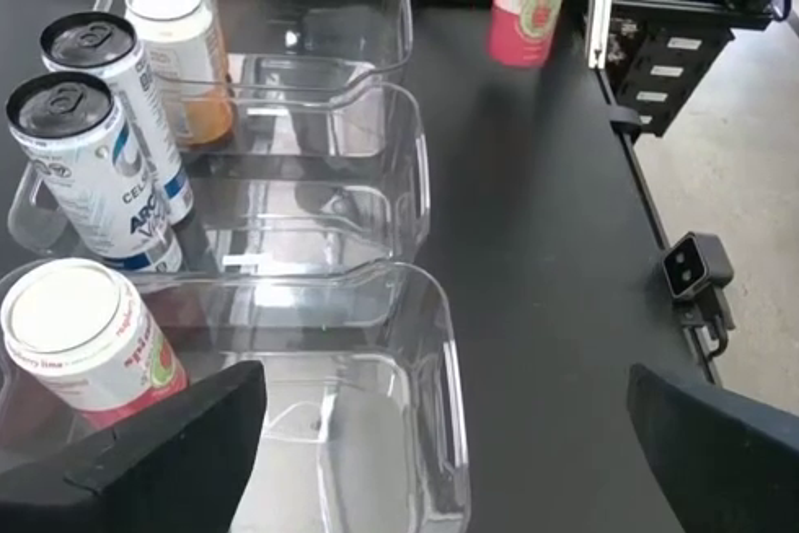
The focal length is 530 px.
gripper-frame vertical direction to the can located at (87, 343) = down
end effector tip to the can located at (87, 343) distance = 0.215 metres
